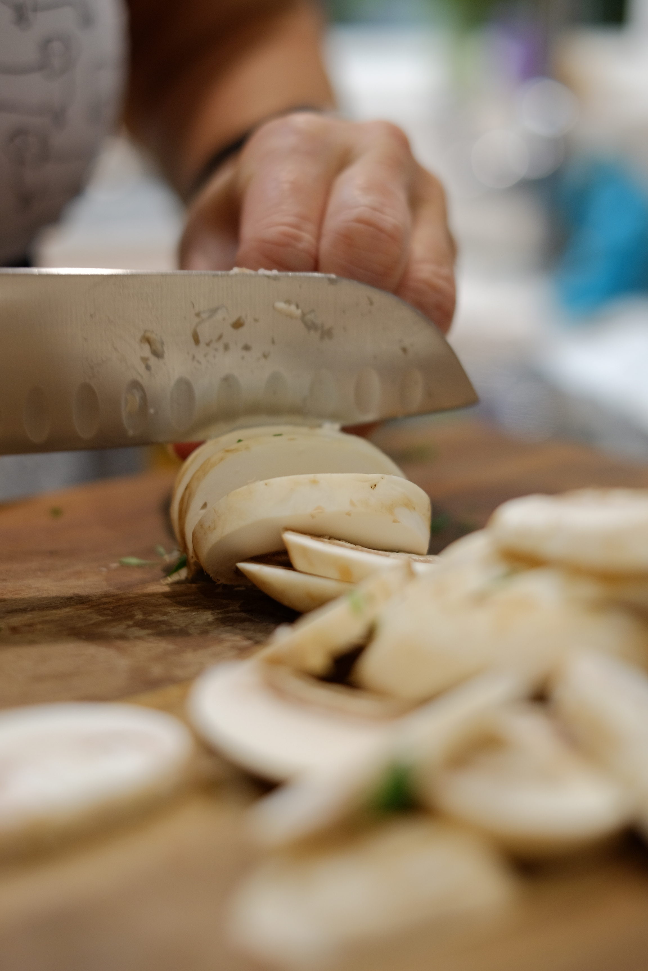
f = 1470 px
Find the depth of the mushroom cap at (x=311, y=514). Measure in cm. Maybe 32.5 cm.
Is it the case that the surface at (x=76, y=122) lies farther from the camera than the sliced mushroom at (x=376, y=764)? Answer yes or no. yes
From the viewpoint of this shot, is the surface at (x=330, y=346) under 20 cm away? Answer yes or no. no
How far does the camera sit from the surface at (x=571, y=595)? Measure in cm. Looks like 27.4 cm.
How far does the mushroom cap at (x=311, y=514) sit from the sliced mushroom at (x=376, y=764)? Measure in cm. Roughly 9.6 cm in a straight line.
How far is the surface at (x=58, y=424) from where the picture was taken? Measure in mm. About 348 mm.
